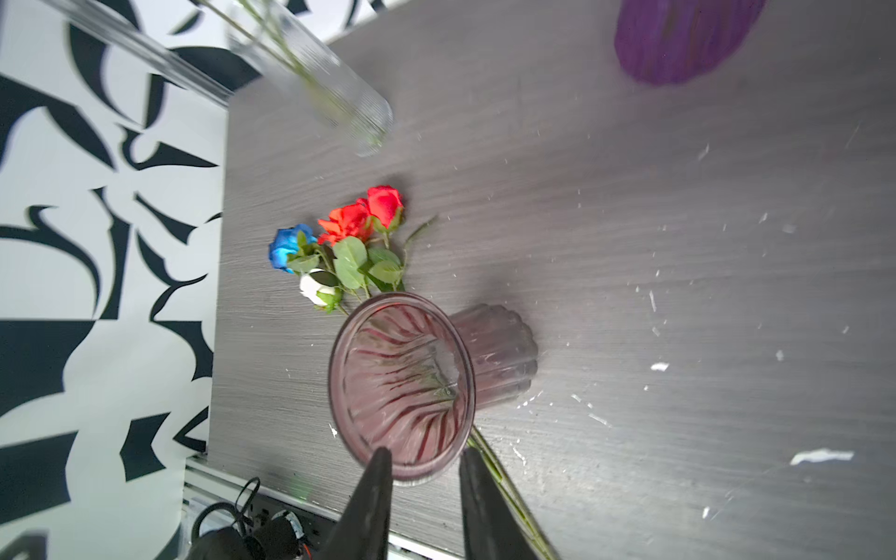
To line up the gripper with the vase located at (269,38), which way, left or right, should the gripper be moved in the camera's view? Left
By the rule that equal-sized things look smaller with distance, which of two equal-sized objects at these positions would seem largest, the blue rose located at (284,246) or the vase? The vase
Would a sideways shift to the camera's left take the gripper away from or toward the blue rose located at (284,246)? Toward
